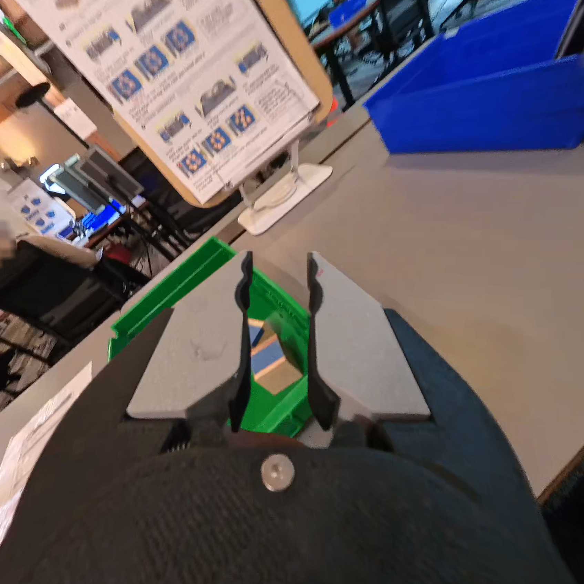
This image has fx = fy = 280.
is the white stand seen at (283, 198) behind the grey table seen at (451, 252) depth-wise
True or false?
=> True.
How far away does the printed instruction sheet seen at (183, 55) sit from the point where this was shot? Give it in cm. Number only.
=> 42.0
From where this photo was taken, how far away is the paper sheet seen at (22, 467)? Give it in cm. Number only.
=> 48.5
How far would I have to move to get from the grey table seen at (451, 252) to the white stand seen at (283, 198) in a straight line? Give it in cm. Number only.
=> 40.1
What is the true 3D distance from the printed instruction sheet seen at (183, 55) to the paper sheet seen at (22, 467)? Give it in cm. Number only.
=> 75.3
